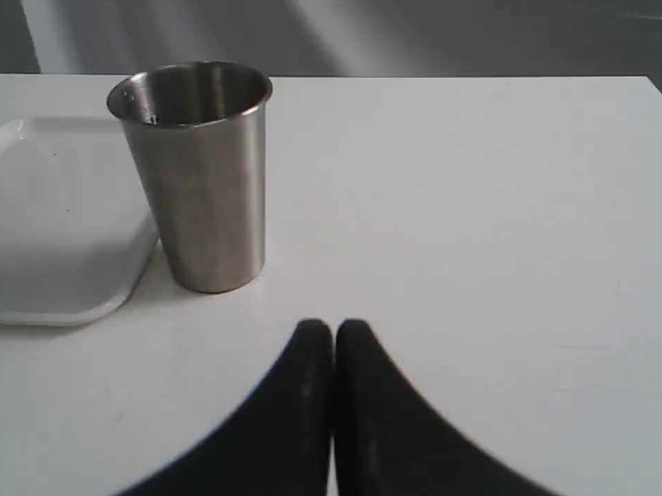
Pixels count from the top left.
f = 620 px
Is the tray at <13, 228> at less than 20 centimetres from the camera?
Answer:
no
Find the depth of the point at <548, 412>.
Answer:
0.318 metres
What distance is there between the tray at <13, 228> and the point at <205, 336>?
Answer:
0.187 metres
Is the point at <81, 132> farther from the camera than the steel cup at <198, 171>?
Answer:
yes
